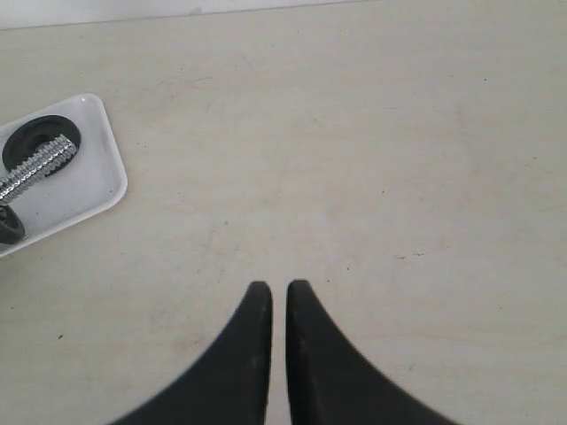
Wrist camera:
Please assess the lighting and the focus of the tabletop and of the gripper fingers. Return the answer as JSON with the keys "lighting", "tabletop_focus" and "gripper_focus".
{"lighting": "soft and fairly even", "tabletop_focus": "sharp", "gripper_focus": "blurred"}
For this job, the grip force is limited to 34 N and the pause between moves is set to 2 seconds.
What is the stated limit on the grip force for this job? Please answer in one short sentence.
The grip force is limited to 34 N.
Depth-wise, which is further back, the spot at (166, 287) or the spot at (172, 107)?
The spot at (172, 107) is more distant.
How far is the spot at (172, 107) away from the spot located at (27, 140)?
I'd say 17.7 cm.
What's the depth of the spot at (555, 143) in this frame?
I'd say 44.1 cm.
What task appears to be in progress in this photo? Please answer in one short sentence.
The gripper appears to be positioned for handling items on a table, though it is not holding anything visible.
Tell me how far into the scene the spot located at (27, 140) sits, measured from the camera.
Its depth is about 53.6 cm.
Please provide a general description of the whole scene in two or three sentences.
A pale, wood-like tabletop fills most of the view and is largely bare. At the left edge, a white tray, partly out of view, holds dark objects and a silvery, ridged object. Two dark gripper fingers extend into the view from the bottom edge.
